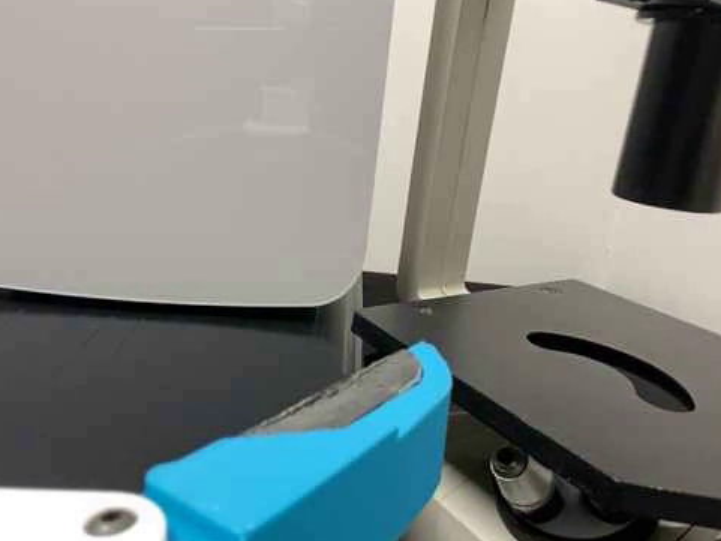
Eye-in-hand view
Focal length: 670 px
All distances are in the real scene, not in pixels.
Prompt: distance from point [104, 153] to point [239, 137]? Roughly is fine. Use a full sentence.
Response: A string stretched from point [104, 153] to point [239, 137] would measure 0.08 meters.

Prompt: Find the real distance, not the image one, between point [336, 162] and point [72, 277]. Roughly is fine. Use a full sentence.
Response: Point [72, 277] lies at a distance from point [336, 162] of about 0.19 meters.

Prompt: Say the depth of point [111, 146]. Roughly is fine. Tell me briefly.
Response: From the lens, point [111, 146] is about 0.41 meters away.

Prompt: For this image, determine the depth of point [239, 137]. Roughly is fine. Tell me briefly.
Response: The range from the camera to point [239, 137] is 0.40 meters.

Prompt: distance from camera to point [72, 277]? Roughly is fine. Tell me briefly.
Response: In camera coordinates, point [72, 277] has a depth of 0.44 meters.

